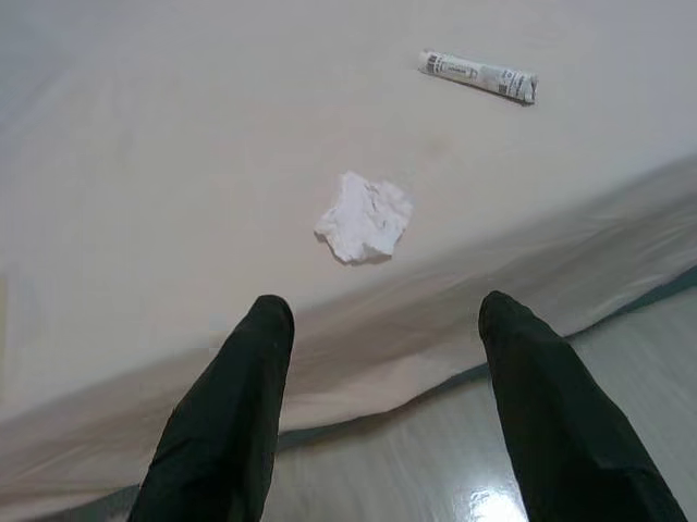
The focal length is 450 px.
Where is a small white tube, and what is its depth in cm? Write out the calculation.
Location: (479, 76)
Edges: (420, 62), (536, 91)
Apparent size = sqrt((536 - 420)**2 + (91 - 62)**2) = 120 px
Actual size ~ 13.1 cm
Depth = focal length * actual size / apparent size = 450 * 13.1 / 120 = 49.1 cm
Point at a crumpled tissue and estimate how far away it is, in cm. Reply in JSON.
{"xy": [364, 216], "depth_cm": 40.1}
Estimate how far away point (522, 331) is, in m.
0.084
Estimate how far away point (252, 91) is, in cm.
51.8
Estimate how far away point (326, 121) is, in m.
0.473
